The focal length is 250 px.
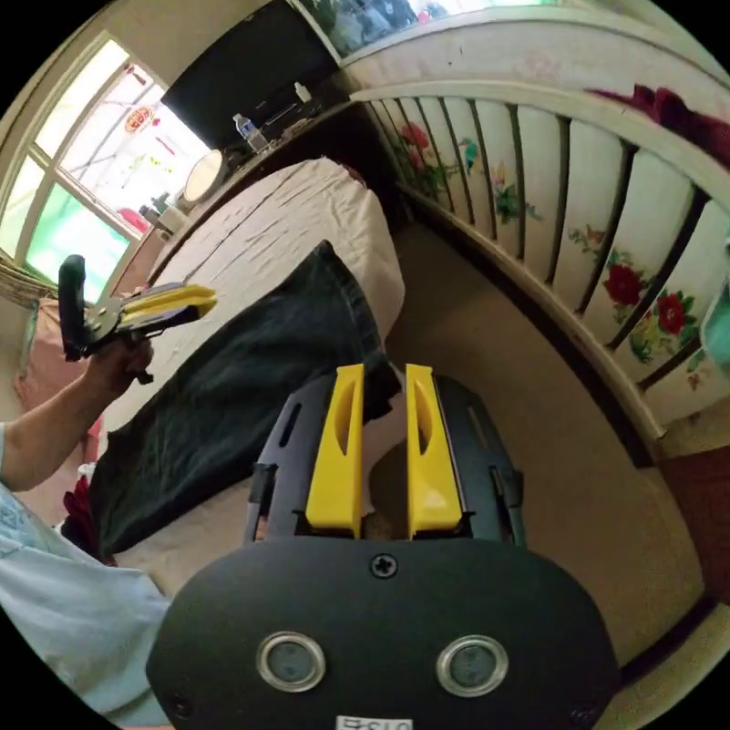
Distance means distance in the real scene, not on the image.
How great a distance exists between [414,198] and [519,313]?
2.625 feet

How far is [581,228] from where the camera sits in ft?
1.25

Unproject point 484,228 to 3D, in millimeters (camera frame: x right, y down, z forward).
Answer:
(437, -514, 812)

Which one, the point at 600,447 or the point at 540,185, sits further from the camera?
the point at 600,447

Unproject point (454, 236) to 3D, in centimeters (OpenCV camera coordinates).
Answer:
(42.6, -62.8, 110.7)

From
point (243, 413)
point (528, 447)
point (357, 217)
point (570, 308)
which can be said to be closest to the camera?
point (243, 413)

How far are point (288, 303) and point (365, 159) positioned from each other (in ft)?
4.21

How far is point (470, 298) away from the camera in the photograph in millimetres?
1143

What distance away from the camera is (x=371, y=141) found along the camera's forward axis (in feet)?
3.38

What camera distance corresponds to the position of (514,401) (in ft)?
2.96

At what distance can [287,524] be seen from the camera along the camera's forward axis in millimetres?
58

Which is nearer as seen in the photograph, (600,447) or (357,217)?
(357,217)

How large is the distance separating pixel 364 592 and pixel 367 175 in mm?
1586

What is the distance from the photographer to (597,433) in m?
0.69

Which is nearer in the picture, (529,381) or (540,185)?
(540,185)

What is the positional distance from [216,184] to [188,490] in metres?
1.56

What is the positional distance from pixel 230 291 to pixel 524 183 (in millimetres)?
737

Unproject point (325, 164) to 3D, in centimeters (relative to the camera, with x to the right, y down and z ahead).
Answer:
(-11.3, -53.4, 56.1)

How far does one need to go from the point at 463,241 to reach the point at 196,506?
1.27m

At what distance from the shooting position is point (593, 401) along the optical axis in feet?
2.41

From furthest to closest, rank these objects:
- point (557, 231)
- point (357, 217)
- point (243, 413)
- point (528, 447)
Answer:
point (528, 447) > point (557, 231) > point (357, 217) > point (243, 413)

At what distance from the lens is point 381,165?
1162 mm

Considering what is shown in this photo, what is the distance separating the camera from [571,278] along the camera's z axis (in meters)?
0.52
